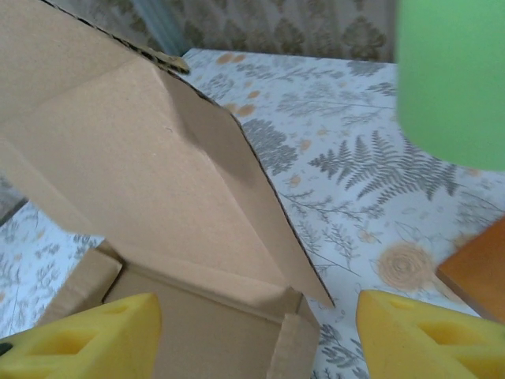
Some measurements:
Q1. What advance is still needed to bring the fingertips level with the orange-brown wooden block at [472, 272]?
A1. 11.1 cm.

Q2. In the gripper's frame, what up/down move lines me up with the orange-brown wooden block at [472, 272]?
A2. Down: 8.3 cm.

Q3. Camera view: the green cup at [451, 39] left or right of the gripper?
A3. Right.

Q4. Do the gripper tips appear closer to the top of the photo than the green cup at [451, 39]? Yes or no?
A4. No.

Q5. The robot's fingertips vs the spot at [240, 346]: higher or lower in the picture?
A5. Higher.

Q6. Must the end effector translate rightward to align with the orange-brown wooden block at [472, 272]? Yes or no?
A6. Yes.

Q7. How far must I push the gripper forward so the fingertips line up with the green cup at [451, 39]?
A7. 3.7 cm.

